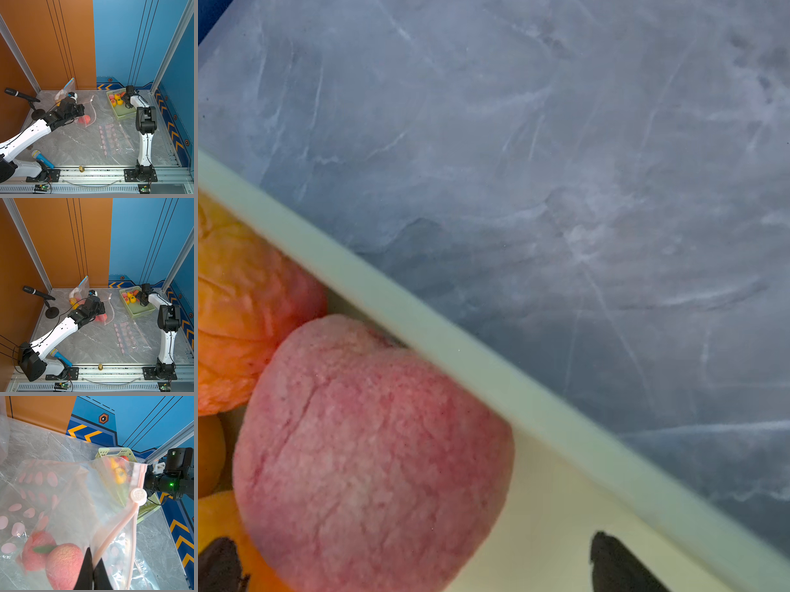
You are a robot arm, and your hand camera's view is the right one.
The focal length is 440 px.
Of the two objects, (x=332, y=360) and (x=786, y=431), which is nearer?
(x=332, y=360)

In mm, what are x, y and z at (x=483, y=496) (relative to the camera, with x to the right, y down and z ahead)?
(-3, 40, 92)

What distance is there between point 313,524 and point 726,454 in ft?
0.346

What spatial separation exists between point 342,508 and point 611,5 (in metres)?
0.152

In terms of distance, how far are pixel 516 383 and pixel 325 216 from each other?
121 mm

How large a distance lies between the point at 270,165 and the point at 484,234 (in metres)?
0.089

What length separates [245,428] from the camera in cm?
9.1

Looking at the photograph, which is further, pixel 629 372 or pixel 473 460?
pixel 629 372

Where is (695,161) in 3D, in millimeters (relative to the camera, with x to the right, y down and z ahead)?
(54, -35, 137)

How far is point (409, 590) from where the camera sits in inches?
3.47

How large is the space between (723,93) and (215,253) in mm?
143

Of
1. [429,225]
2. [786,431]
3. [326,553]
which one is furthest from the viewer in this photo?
[429,225]

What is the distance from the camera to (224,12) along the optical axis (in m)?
0.187

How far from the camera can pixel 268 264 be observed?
0.350 ft

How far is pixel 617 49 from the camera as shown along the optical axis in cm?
14.4

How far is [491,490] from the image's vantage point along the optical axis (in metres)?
0.094

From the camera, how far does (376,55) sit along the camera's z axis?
15.5 centimetres

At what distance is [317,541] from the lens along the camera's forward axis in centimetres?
8.2

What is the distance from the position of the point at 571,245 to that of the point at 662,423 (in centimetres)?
5.3

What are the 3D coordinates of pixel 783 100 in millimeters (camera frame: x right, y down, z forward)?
(75, -48, 136)

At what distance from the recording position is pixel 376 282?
59 mm

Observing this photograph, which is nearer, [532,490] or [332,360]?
[332,360]

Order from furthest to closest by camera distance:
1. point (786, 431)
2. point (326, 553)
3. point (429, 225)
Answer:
point (429, 225) > point (786, 431) > point (326, 553)
